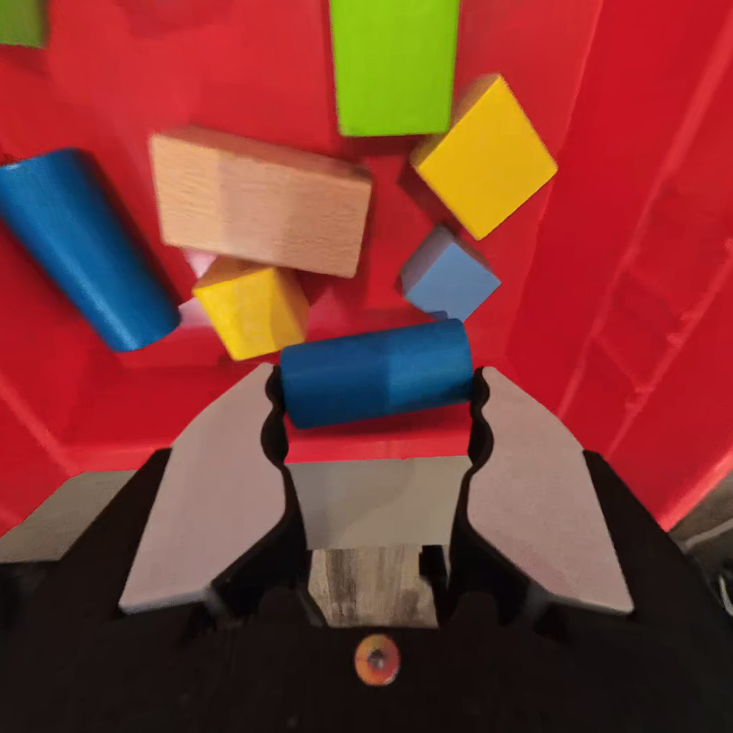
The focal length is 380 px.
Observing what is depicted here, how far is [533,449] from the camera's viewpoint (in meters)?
0.086

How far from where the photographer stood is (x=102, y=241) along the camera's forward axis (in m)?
0.129

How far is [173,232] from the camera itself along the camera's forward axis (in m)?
0.122

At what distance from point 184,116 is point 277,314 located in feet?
0.220

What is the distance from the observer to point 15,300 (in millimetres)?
134

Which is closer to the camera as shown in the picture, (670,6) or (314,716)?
(314,716)

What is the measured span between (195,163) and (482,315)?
0.123m

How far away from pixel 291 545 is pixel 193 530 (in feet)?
0.060

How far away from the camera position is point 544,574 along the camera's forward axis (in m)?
0.059

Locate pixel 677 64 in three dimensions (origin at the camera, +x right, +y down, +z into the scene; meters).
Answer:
(0.073, -0.069, 0.092)

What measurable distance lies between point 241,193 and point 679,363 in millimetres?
128

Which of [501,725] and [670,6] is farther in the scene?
[670,6]

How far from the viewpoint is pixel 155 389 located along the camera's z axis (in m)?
0.174

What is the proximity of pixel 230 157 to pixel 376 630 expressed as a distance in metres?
0.118

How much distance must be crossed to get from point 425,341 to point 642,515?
0.071 meters

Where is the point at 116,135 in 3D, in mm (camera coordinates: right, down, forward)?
(-80, -74, 134)

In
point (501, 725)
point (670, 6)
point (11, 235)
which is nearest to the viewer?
point (501, 725)

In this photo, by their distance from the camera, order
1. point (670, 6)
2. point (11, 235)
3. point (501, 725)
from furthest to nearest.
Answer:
point (11, 235), point (670, 6), point (501, 725)

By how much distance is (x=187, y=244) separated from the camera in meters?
0.124

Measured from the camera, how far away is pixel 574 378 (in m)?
0.134

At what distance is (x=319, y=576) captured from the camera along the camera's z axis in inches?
75.57

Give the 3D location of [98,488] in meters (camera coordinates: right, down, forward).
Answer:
(-0.172, 0.080, 0.247)

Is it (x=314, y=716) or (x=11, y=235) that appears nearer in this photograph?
(x=314, y=716)
